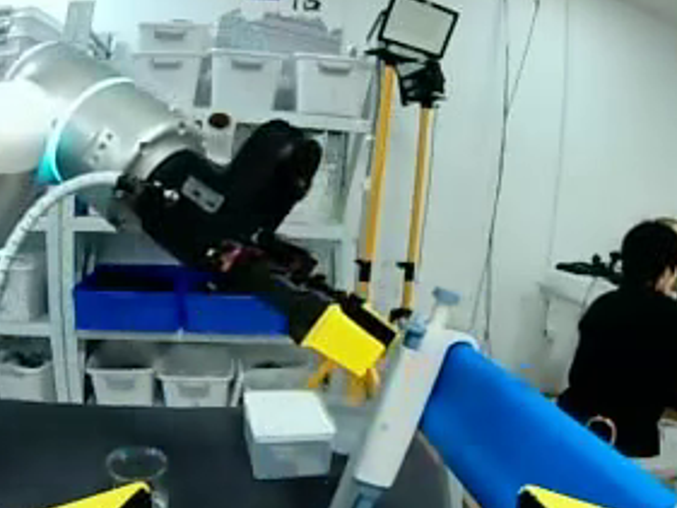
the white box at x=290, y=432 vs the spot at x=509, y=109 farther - The spot at x=509, y=109.
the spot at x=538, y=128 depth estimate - 266 centimetres.
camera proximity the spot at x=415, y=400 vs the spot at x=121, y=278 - The spot at x=415, y=400.
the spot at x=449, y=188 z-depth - 258 centimetres.
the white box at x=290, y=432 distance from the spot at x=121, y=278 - 176 centimetres.
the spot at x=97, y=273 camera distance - 210 centimetres.
